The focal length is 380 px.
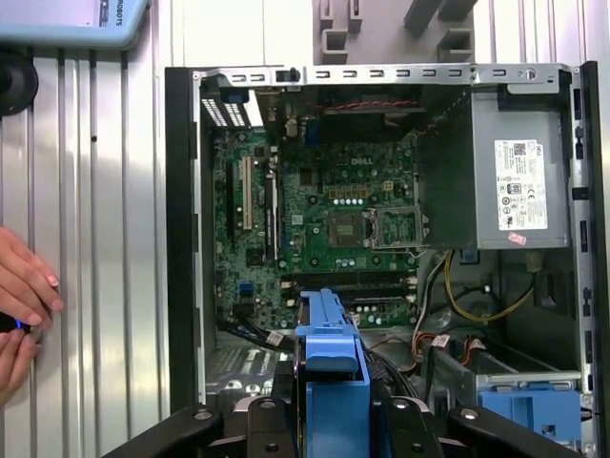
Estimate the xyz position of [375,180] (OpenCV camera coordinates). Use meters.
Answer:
(0.088, -0.066, 0.465)

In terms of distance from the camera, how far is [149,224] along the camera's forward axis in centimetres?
47.8

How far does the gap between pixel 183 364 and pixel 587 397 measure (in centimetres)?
33.3

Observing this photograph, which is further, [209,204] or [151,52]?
[151,52]

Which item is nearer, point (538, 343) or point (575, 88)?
point (575, 88)

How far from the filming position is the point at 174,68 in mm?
305

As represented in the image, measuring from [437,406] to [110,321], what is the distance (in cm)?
39.8

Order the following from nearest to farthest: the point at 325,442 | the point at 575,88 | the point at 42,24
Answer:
1. the point at 325,442
2. the point at 575,88
3. the point at 42,24

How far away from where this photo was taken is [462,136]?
1.134ft

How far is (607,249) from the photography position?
0.308m

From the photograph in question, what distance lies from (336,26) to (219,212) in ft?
0.911

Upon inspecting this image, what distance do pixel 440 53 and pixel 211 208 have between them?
34.4 cm

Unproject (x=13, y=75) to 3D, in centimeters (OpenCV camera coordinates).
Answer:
(-36.4, -19.9, 46.9)

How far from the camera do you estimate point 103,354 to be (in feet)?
1.542

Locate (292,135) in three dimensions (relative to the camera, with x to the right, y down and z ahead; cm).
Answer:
(-1.3, -11.5, 44.1)

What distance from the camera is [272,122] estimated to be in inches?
17.33

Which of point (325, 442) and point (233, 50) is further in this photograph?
point (233, 50)

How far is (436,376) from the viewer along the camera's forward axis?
39.8cm

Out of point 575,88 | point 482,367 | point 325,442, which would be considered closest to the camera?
point 325,442

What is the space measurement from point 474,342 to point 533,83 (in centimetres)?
26.0

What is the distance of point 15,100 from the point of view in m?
0.471

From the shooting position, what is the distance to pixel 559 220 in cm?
32.3

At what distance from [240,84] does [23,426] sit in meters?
0.492
